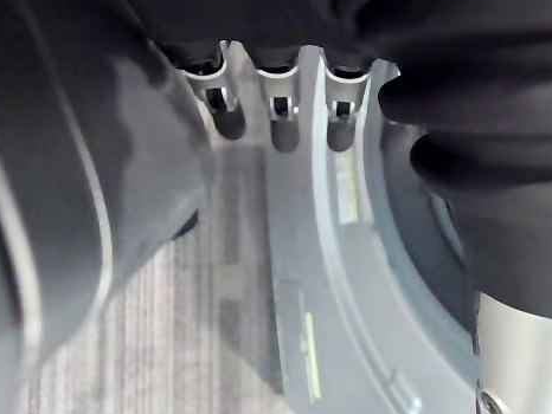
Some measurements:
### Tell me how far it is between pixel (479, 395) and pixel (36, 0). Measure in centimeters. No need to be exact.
My estimate is 16 centimeters.

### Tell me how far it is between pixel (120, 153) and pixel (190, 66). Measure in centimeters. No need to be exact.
My estimate is 4 centimeters.

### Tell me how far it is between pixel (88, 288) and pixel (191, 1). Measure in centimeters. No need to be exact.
My estimate is 8 centimeters.

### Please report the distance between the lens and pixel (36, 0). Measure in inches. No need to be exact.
3 inches.

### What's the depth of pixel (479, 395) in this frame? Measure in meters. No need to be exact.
Close to 0.11 meters.

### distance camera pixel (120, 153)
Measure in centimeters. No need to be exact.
11 centimeters.

